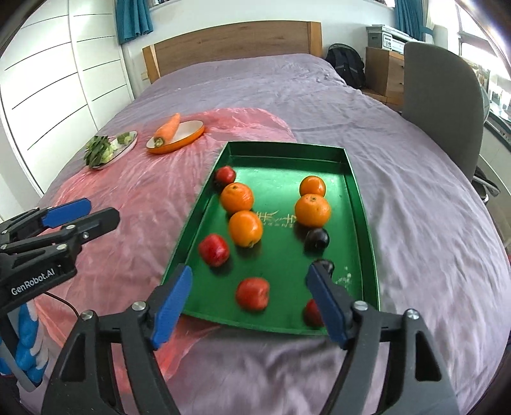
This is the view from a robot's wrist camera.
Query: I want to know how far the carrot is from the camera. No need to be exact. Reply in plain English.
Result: 442 millimetres, roughly.
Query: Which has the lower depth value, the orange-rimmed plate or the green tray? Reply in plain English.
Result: I'd say the green tray.
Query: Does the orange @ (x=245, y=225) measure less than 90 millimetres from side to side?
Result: Yep
